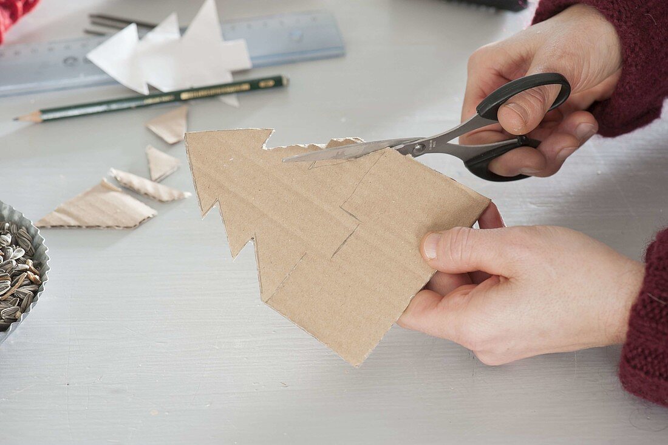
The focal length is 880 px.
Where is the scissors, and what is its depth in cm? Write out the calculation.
Location: (443, 139)
Opposite edges: (283, 161), (568, 97)
Apparent size = √((568 − 283)² + (161 − 97)²) = 292 px
True size ≈ 15.3 cm
Depth = focal length × true size / apparent size = 880 × 15.3 / 292 = 46.1 cm
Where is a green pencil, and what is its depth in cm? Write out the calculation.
Location: (154, 100)
Opposite edges: (14, 120), (286, 79)
Apparent size = √((286 − 14)² + (120 − 79)²) = 275 px
True size ≈ 17.9 cm
Depth = focal length × true size / apparent size = 880 × 17.9 / 275 = 57.3 cm
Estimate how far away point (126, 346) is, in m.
0.46
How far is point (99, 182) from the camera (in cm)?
53.0
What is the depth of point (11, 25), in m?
0.63
